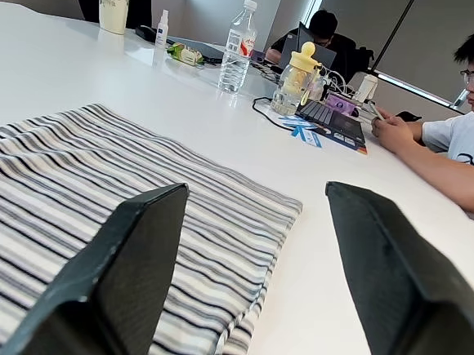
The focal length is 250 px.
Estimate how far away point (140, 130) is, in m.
0.353
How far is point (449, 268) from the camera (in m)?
0.054
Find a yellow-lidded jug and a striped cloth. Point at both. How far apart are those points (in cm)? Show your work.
Yellow-lidded jug: at (296, 80), depth ≈ 67.5 cm
Striped cloth: at (90, 179), depth ≈ 24.4 cm
Offset across the image ≈ 37.2 cm
Depth offset = 67.5 - 24.4 = 43.1 cm
Straight-line distance = √(offset across the image² + depth offset²) = √(37.2² + 43.1²) = 56.9 cm
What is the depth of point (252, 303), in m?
0.196
